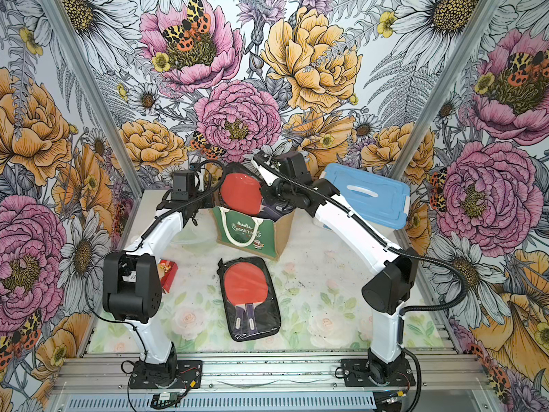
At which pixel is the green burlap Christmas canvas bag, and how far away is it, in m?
(258, 236), 0.940 m
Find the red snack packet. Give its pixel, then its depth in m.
(167, 270), 0.928 m
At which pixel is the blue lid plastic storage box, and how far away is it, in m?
(386, 202), 0.950 m
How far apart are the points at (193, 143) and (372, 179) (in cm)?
74.4
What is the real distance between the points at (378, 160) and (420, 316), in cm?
64.8
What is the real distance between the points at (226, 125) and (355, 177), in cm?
55.5
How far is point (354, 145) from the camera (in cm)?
110.5
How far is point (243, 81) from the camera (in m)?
0.910
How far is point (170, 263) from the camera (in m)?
0.941
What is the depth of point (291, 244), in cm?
104.6
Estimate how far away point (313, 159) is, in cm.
115.5
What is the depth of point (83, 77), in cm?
84.7
